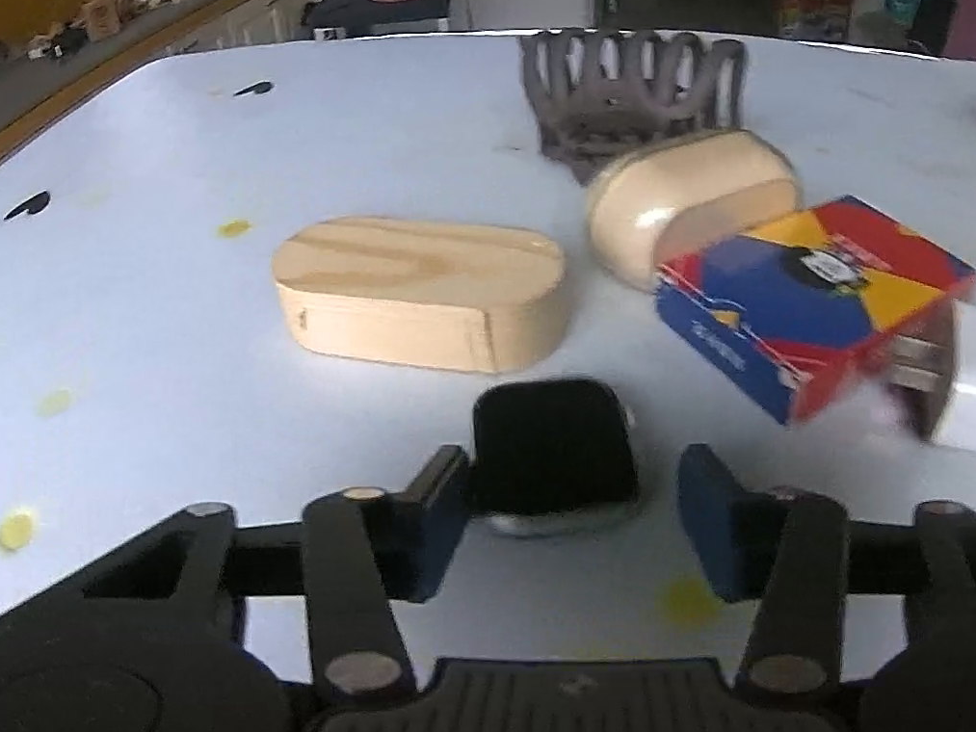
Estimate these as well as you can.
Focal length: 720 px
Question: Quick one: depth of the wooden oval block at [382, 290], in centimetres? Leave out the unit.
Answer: 19.4

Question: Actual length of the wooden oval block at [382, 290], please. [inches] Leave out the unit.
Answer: 3.4

